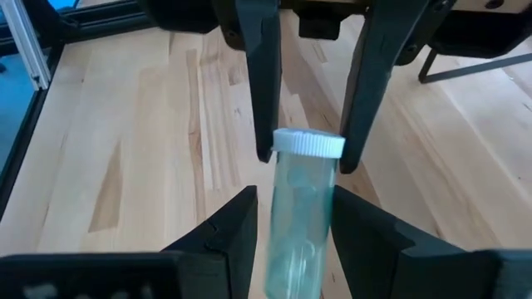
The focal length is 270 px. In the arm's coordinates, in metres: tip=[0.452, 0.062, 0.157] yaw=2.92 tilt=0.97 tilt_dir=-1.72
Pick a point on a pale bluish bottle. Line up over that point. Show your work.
Pale bluish bottle: at (301, 207)
Spot straight below the gripper: (297, 194)
Error right in the image ≈ 0.001 m
Error up in the image ≈ -0.010 m
Image right, in the arm's axes = (cos(yaw), sin(yaw)) = (cos(2.92), sin(2.92)) = (-0.976, 0.220)
Image up, in the arm's axes = (-sin(yaw), cos(yaw)) = (-0.220, -0.976)
Move = error right * image right + error up * image up = 0.001 * (-0.976, 0.220) + (-0.010) * (-0.220, -0.976) = (0.001, 0.010) m
New position = tip + move = (0.452, 0.062) + (0.001, 0.010) = (0.453, 0.072) m
Length of the move = sqrt(0.001^2 + 0.010^2) = 0.010 m
Lined up already (within 0.02 m)? 0.010 < 0.02, so yes
